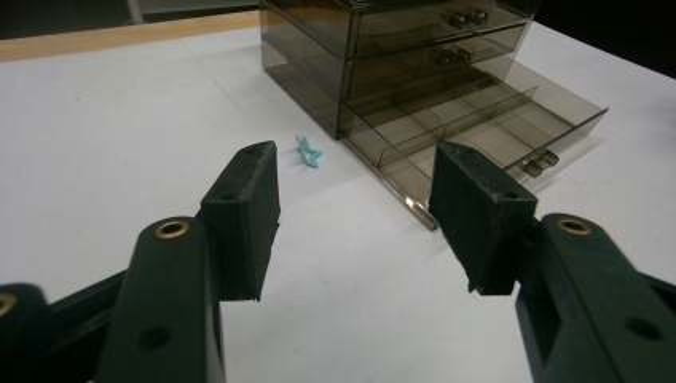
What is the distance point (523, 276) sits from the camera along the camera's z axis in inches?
3.17

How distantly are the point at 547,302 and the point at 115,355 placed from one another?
80mm

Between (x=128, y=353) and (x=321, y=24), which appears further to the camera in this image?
(x=321, y=24)

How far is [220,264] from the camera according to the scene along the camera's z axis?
0.08 m

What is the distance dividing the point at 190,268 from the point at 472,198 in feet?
0.22

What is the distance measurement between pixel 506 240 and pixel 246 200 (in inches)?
2.41

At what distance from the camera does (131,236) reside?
215mm

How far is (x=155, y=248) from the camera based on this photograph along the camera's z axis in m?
0.07

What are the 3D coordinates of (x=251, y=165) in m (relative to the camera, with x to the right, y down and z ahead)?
(-0.024, -0.007, 0.094)

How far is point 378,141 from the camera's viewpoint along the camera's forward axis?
0.29m

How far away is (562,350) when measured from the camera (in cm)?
6.1

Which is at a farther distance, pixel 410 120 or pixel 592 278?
pixel 410 120

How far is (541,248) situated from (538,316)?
1.5 centimetres

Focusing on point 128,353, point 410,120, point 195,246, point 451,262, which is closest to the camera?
point 128,353

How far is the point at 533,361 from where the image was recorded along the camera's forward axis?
72 mm

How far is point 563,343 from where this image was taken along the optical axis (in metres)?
0.06

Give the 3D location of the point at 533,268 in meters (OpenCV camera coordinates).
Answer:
(0.044, 0.017, 0.077)

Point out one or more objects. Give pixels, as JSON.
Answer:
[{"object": "drawer", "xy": [496, 120]}]
